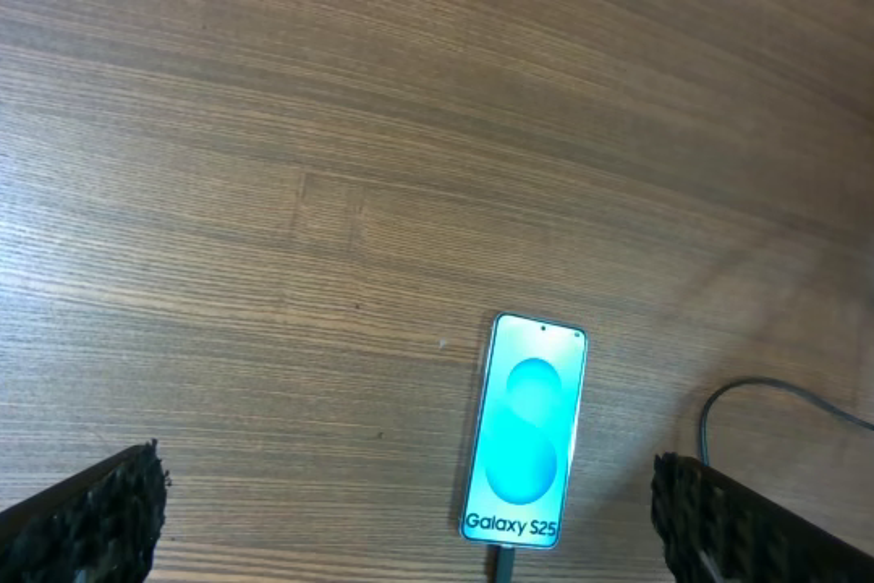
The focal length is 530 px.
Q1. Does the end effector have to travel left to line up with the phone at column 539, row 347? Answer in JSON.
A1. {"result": false}

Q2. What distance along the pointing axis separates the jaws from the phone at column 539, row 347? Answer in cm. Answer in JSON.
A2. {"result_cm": 22.8}

